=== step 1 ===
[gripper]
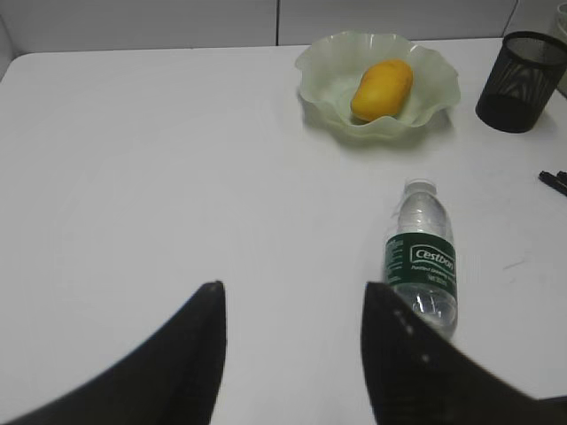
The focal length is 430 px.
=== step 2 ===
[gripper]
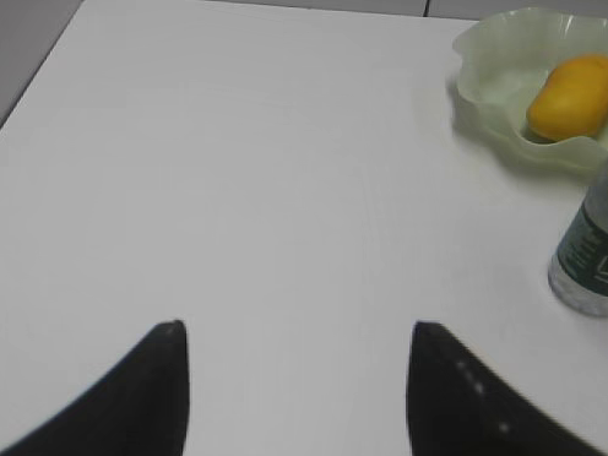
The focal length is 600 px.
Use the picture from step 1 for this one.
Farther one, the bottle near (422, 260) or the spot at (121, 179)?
It's the spot at (121, 179).
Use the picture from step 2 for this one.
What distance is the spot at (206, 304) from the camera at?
Around 16.5 in.
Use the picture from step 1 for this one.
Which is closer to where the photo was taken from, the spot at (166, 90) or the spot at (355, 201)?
The nearer one is the spot at (355, 201).
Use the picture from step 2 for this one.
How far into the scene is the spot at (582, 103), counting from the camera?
20.6 in, roughly.
